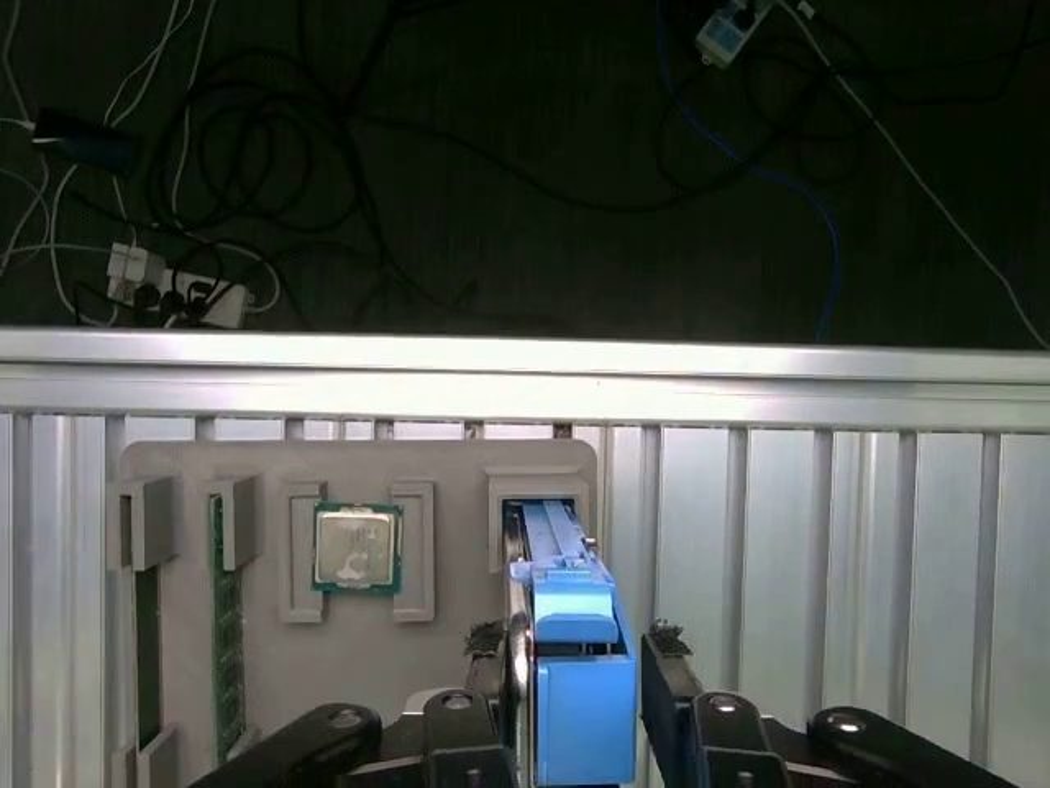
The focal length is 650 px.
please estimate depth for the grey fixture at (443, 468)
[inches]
The depth is 11.0 inches.
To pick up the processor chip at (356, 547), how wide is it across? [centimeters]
Maybe 3.5 centimeters.
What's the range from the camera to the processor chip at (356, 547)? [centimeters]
Around 26.7 centimeters.
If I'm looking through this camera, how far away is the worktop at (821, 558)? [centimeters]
29.3 centimeters or so.
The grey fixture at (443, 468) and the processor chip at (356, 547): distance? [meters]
It comes to 0.048 meters.
